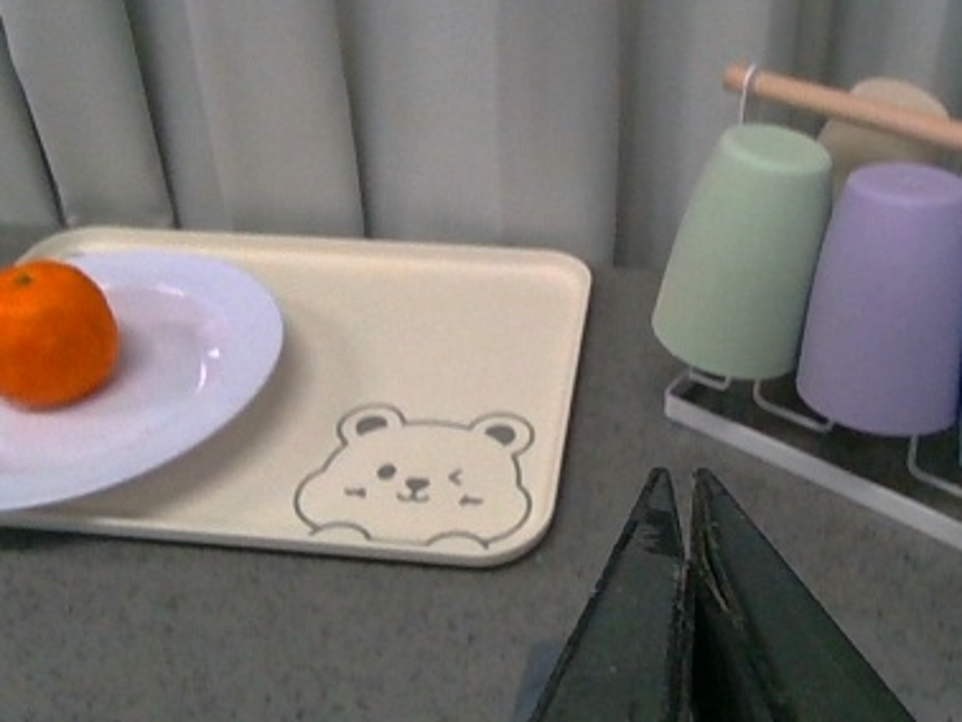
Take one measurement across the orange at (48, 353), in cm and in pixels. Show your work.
True size: about 7.7 cm
Edge pixels: (19, 266), (65, 403)
Apparent size = sqrt((65 - 19)^2 + (403 - 266)^2) = 145 px
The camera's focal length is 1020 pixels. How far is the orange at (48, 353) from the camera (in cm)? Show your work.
Depth = focal length * true size / apparent size = 1020 * 7.7 / 145 = 54.2 cm
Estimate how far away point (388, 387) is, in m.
0.573
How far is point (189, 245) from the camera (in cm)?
70.9
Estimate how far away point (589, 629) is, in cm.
7.7
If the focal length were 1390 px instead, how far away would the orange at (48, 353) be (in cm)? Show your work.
Depth = focal length * true size / apparent size = 1390 * 7.7 / 145 = 73.8 cm
